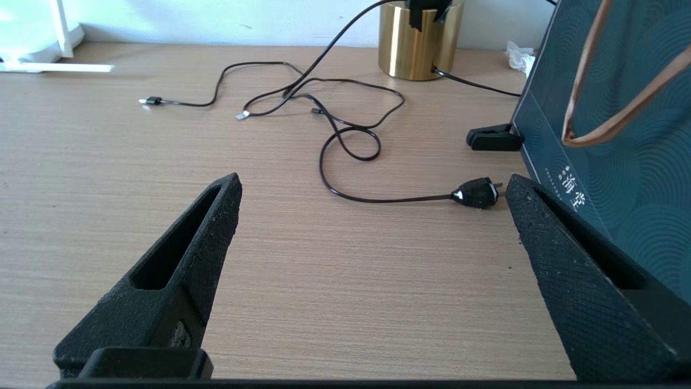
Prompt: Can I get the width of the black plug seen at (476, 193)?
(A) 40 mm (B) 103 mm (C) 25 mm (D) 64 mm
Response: (A) 40 mm

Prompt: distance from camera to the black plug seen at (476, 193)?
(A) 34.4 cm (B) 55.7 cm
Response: (A) 34.4 cm

